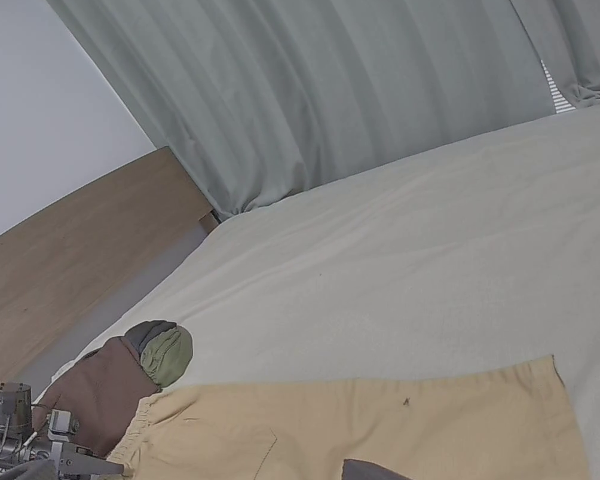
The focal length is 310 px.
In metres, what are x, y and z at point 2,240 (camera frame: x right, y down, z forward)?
(-0.923, -0.051, 0.696)

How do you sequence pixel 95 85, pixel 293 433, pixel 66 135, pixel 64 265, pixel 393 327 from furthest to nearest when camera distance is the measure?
pixel 95 85
pixel 66 135
pixel 64 265
pixel 393 327
pixel 293 433

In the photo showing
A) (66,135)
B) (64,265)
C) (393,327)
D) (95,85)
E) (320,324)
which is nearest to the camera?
(393,327)

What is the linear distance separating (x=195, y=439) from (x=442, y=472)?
257 mm

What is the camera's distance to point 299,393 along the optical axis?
30.4 cm

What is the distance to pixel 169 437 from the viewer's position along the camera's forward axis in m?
0.300

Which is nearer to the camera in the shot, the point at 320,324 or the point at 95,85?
the point at 320,324

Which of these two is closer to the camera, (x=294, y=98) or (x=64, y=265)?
(x=64, y=265)

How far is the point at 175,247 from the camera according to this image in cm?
130.2

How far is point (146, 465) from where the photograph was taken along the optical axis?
252 mm

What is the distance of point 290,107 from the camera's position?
1.206 m

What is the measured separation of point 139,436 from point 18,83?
4.809 feet

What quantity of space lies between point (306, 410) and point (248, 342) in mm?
230

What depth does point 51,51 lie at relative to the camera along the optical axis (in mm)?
1078

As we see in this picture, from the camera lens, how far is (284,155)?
1287 mm

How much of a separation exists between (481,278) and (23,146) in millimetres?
1408

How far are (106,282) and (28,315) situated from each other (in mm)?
309

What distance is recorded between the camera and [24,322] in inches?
26.55

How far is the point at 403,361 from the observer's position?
33.0 centimetres

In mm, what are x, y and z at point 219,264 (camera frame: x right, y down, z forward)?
(-239, 71, 920)

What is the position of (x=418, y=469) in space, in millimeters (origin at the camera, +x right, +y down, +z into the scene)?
(108, 172, 209)

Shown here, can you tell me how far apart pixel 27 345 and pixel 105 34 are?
1417 millimetres

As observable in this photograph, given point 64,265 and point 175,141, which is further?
point 175,141
